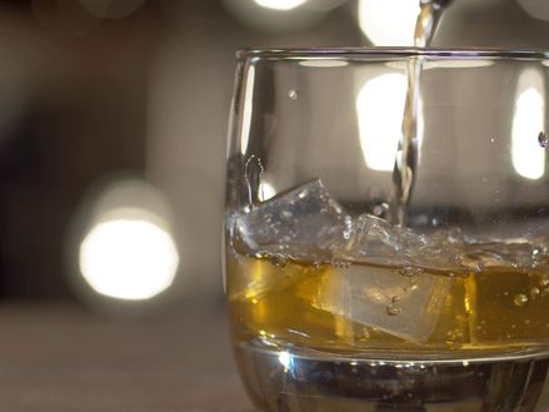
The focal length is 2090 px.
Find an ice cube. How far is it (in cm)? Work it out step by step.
Pixel: (392, 278)
Opposite edges: (327, 277), (452, 281)
Span in the image = sqrt((452 - 327)^2 + (281 - 277)^2) = 125 px
Real span: about 2.9 cm
Depth = focal length * real span / span in the image = 2090 * 2.9 / 125 = 48.5 cm
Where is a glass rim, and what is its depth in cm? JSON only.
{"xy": [405, 54], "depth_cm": 47.3}
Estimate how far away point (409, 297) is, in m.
0.47
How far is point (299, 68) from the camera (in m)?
0.49
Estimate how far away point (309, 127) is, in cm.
48.6
